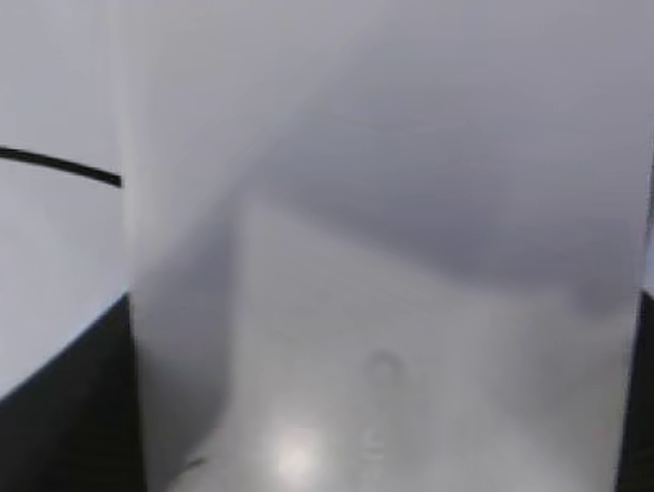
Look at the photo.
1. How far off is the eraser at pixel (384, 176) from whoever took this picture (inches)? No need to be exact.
4 in
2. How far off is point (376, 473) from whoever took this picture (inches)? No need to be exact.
4 in
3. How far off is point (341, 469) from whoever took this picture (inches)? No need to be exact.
4 in
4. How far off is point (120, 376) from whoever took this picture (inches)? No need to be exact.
4 in
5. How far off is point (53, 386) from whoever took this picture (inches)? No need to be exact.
4 in
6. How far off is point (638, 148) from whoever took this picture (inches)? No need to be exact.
3 in
